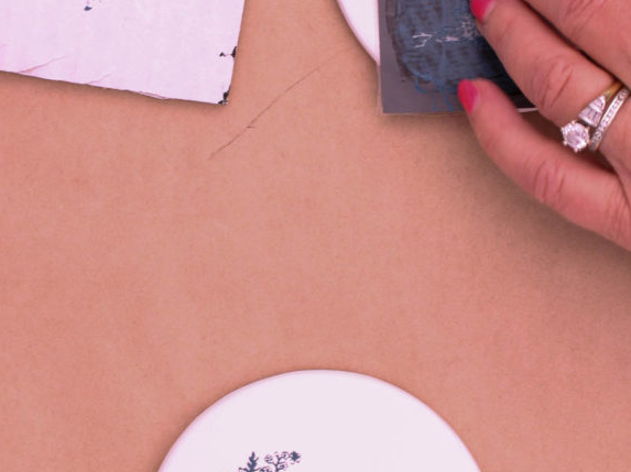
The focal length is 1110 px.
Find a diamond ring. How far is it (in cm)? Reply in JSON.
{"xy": [591, 119], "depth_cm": 29.8}
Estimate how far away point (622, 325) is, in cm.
32.7
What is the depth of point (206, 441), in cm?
31.5
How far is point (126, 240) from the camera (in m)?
0.32
